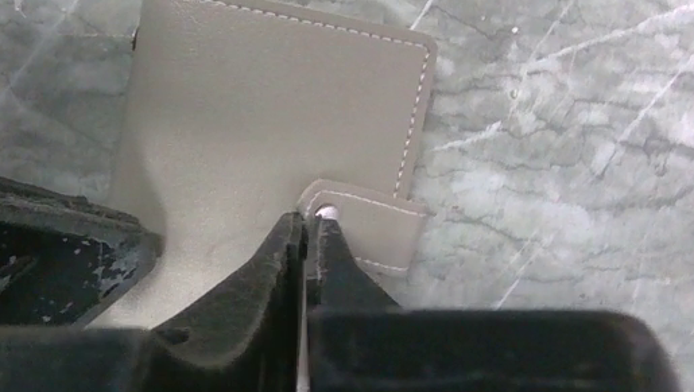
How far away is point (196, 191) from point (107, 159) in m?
0.026

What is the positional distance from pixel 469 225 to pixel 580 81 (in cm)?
5.5

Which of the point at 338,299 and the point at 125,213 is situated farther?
the point at 125,213

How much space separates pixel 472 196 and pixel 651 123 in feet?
0.202

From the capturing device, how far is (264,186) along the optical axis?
16.5 cm

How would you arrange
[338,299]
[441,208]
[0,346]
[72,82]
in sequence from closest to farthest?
1. [0,346]
2. [338,299]
3. [72,82]
4. [441,208]

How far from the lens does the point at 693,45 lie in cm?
17.9

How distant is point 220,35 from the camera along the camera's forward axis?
15.5cm

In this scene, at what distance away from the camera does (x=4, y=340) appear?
0.111 feet

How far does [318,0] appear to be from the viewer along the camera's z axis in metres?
0.158

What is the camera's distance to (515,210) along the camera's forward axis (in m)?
0.182

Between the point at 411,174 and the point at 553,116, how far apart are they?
0.155 feet

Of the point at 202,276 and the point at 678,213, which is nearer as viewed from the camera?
the point at 202,276

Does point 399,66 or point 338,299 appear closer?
point 338,299

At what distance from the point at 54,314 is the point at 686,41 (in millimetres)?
191

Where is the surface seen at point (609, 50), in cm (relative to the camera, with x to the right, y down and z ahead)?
(7.9, -4.4, 17.5)

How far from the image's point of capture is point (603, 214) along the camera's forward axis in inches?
7.37

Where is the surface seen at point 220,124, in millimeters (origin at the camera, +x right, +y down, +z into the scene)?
(-35, -20, 160)

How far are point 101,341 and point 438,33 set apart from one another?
0.148m

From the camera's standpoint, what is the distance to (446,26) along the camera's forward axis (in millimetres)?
166

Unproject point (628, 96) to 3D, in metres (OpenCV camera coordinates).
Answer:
(0.087, -0.031, 0.180)

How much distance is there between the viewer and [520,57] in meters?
0.171

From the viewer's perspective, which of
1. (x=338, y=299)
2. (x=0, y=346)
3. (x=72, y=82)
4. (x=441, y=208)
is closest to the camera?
(x=0, y=346)
